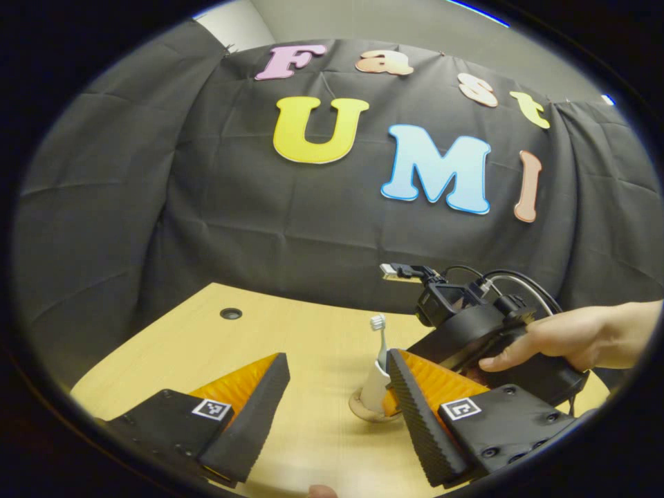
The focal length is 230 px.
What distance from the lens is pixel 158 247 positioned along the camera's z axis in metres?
0.873

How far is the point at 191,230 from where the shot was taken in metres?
0.840

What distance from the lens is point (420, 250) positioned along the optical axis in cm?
76.7

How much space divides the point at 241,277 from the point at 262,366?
0.802m

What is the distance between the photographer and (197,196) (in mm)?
814

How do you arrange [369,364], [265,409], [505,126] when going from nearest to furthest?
1. [265,409]
2. [369,364]
3. [505,126]

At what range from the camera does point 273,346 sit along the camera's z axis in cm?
43.8

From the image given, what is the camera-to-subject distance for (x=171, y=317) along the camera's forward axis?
43.8 cm

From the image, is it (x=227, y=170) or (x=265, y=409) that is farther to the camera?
(x=227, y=170)

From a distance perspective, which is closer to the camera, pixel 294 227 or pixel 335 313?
pixel 335 313

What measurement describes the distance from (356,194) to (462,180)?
428mm

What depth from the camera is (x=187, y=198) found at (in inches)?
32.35

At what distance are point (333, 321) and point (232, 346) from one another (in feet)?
0.969

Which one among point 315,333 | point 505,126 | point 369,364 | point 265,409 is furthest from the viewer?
point 505,126

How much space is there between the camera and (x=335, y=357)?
432 mm

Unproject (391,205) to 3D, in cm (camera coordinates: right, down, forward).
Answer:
(21.0, -17.7, 75.9)

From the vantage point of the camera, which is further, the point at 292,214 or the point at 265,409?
the point at 292,214

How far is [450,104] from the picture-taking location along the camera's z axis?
0.663 m

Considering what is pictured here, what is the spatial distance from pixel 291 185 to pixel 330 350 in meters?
0.631

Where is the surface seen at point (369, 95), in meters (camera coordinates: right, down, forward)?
(0.146, -0.735, 0.705)

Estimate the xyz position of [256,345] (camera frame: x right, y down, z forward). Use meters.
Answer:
(-0.171, 0.241, 0.428)

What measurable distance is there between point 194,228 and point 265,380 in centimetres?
94.8

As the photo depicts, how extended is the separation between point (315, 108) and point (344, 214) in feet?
1.742
